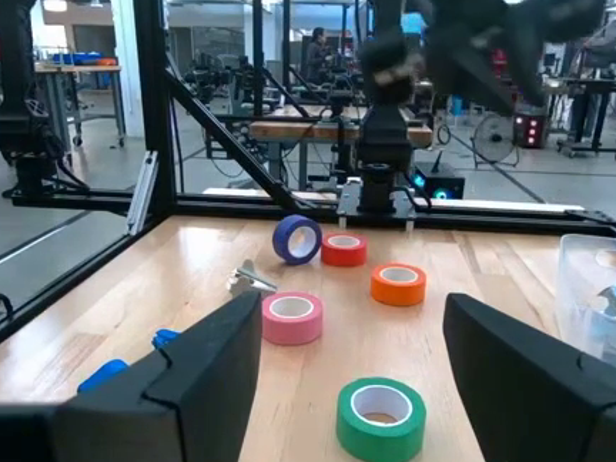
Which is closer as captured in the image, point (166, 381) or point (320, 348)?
point (166, 381)

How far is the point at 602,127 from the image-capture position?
4.604 metres

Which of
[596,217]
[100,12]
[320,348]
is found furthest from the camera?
[100,12]

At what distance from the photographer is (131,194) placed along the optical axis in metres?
0.813

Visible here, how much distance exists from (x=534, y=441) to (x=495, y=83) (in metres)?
0.308

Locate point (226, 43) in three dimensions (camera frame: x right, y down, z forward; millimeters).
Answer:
(-700, -1606, 3994)

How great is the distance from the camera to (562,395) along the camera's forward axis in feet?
0.202

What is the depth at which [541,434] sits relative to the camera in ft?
0.220

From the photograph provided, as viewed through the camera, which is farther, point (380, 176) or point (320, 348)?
point (380, 176)

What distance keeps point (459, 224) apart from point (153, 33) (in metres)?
0.557

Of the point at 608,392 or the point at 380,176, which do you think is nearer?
the point at 608,392

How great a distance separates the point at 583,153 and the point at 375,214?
190.27 inches

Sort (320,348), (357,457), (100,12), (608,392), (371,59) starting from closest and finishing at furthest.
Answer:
(608,392), (357,457), (371,59), (320,348), (100,12)

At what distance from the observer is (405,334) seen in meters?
0.451

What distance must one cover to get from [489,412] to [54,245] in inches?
108.23

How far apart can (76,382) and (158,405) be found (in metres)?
0.371

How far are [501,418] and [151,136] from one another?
0.755 metres

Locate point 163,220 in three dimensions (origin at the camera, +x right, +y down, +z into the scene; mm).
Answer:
(-237, -17, 765)

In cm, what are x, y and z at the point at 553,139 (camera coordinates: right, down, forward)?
(248.4, -92.8, 461.1)

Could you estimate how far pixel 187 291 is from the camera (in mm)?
530

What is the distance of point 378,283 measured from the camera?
50.6 centimetres

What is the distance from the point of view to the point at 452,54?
33.8 centimetres

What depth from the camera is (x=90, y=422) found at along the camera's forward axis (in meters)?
0.043
